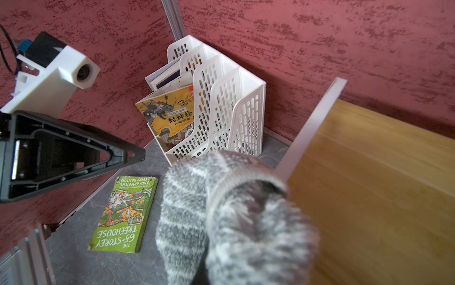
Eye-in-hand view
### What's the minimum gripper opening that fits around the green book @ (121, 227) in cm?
14.0 cm.

